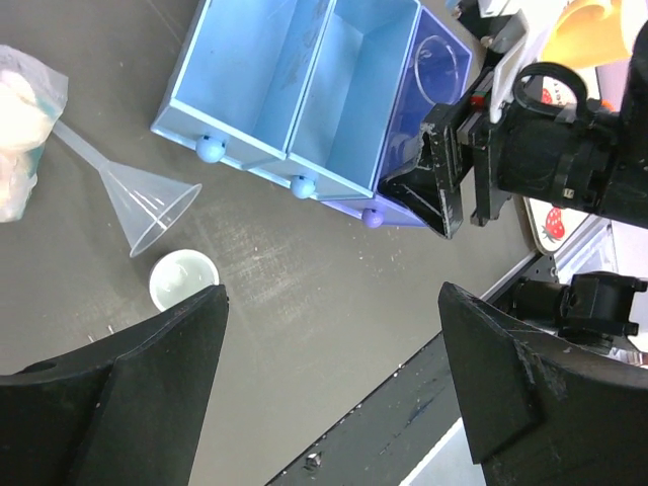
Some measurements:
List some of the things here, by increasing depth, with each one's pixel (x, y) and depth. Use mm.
- clear plastic bag: [32, 95]; 210 mm
- clear plastic funnel: [146, 205]; 247 mm
- light blue drawer: [299, 95]; 260 mm
- white round cup: [178, 275]; 271 mm
- yellow cup: [588, 32]; 485 mm

